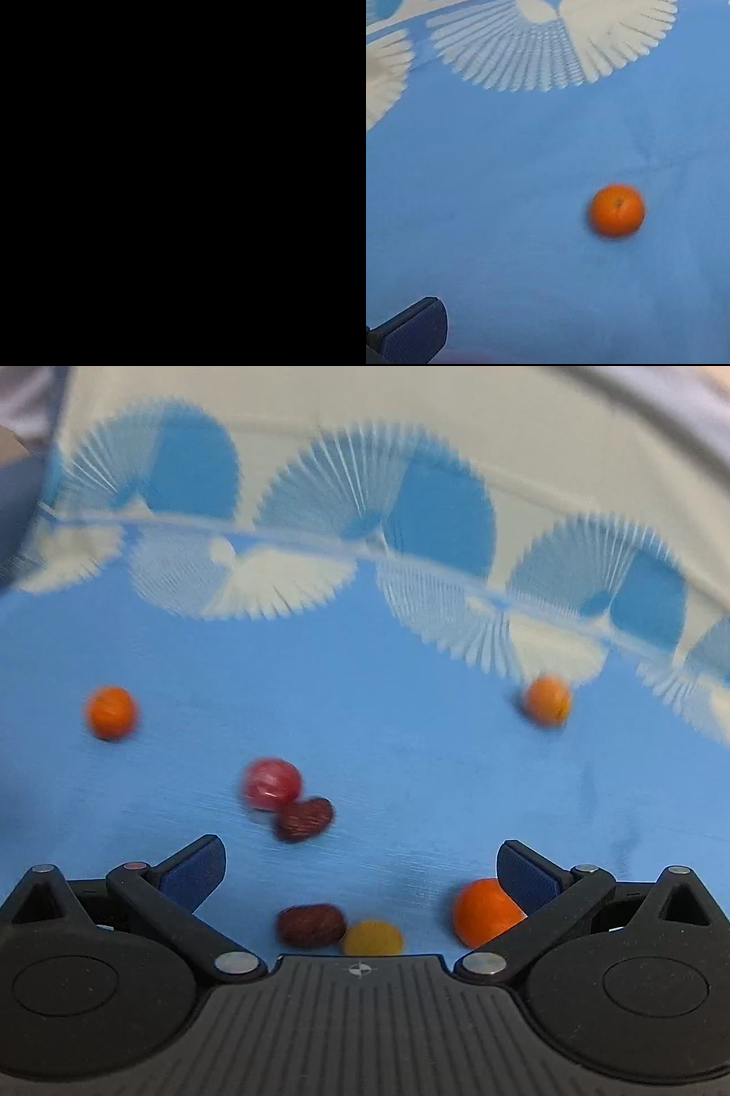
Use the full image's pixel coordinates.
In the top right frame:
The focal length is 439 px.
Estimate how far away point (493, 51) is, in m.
0.441
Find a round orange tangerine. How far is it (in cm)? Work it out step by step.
Location: (618, 210)
Endpoints: (587, 210), (645, 210)
Size in pixels = 645 − 587 = 58 px
True size ≈ 4.2 cm
Distance = focal length × true size ÷ size in pixels = 439 × 4.2 ÷ 58 = 31.8 cm
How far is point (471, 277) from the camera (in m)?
0.313
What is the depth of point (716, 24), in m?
0.418
